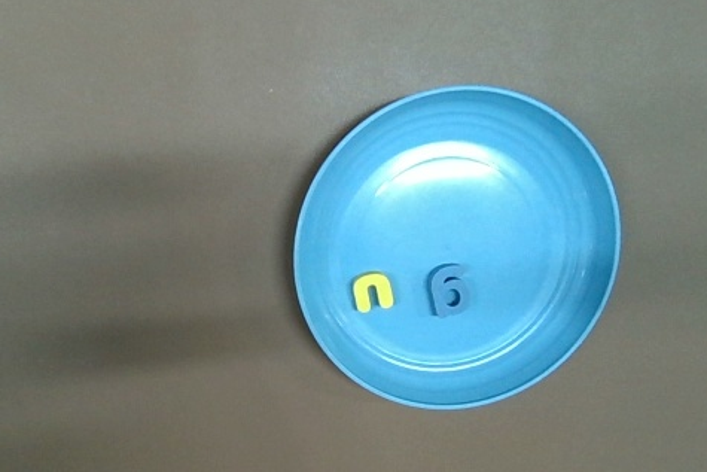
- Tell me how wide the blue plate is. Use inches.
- approx. 7.7 in
